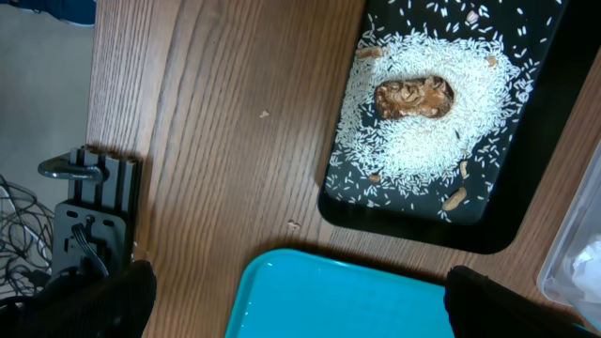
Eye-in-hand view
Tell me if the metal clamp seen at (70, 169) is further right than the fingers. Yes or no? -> No
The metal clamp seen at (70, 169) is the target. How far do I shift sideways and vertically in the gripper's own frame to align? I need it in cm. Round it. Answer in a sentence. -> It's 22 cm to the left and 5 cm down in the gripper's frame.
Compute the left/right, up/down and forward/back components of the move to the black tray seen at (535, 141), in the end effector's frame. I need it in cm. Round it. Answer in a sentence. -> In the end effector's own frame, reaching the black tray seen at (535, 141) takes a move of 22 cm to the right, 3 cm down and 19 cm forward.
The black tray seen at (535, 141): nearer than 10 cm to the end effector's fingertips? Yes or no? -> No
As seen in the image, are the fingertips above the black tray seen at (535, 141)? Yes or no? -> No.
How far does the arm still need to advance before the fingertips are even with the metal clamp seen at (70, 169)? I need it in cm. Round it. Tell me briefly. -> Approx. 18 cm.
